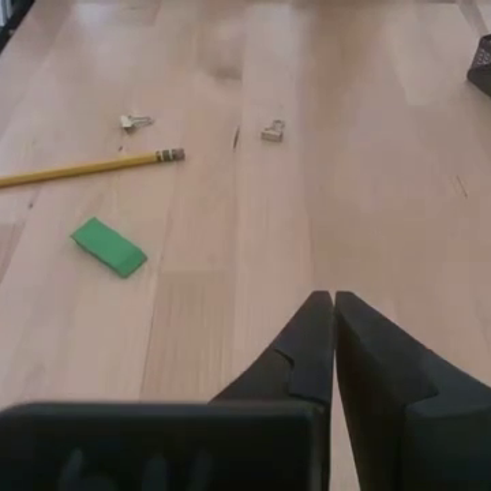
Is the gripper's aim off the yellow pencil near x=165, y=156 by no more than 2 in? no
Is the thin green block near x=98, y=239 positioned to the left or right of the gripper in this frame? That's left.
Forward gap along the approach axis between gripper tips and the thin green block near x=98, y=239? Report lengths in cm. 16.7 cm ahead.
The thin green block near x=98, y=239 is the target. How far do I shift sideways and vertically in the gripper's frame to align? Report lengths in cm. Move the gripper 13.4 cm left and 4.1 cm down.
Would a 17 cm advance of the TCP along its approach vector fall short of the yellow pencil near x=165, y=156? yes
